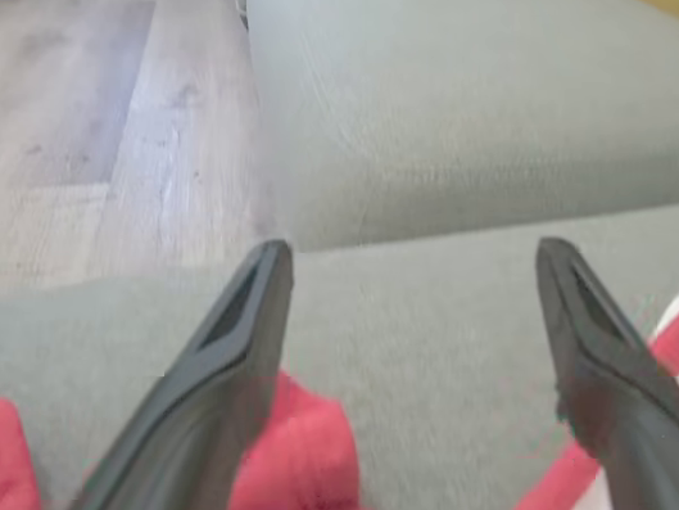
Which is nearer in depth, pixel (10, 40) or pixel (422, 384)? Pixel (422, 384)
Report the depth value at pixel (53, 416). 22.9 centimeters
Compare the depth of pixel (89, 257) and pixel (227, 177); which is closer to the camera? Pixel (89, 257)
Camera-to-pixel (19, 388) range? 24.1 centimeters
